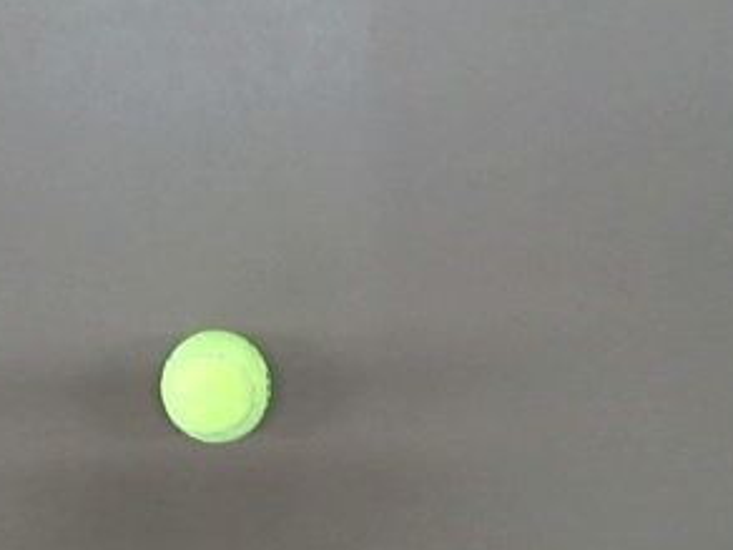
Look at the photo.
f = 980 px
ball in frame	Y
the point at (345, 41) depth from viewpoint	589 mm
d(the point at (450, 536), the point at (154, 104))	328 mm
